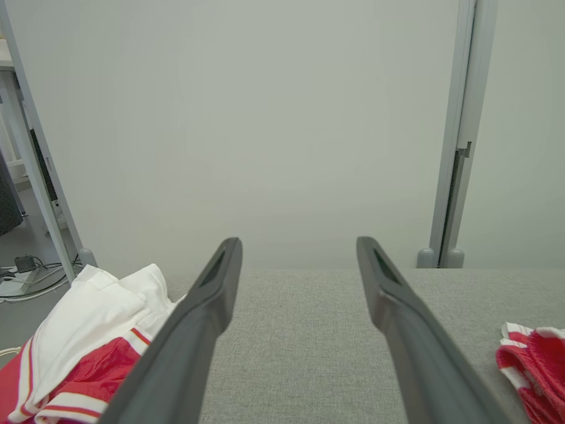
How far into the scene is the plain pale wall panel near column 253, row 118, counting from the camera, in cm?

67.2 centimetres

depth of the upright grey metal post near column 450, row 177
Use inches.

25.5 inches

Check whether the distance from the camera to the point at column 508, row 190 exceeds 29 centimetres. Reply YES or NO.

YES

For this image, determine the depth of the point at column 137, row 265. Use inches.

34.5 inches

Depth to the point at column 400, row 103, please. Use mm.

609 millimetres

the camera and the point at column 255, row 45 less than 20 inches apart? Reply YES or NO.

NO

